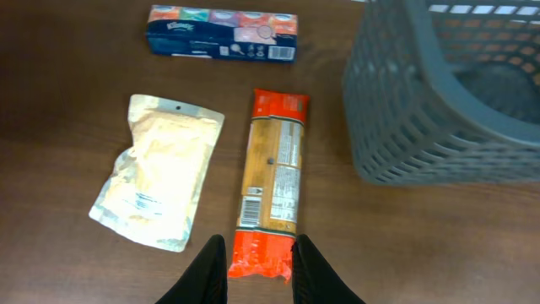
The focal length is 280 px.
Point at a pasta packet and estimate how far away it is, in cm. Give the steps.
Position in the image: (272, 182)
Endpoints: (259, 273), (285, 93)
Span in pixels = √((285 − 259)² + (273 − 93)²) = 182 px
True span ≈ 28.4 cm
Distance from the camera = focal length × true span / span in pixels = 280 × 28.4 / 182 = 43.7 cm
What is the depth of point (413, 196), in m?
0.443
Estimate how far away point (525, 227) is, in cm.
43.5
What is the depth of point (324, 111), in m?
0.494
